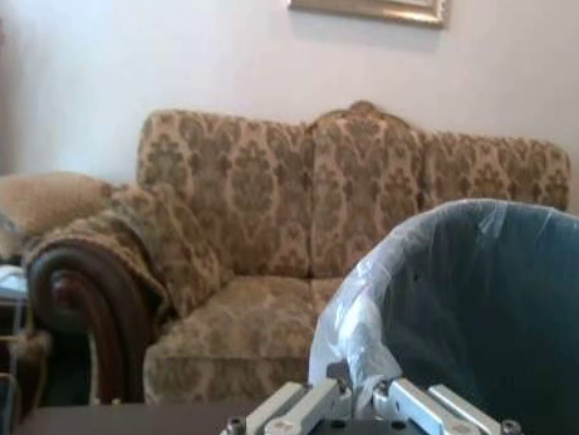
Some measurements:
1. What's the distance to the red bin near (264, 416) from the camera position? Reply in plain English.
I can't answer that: there isn't a red bin in the photo.
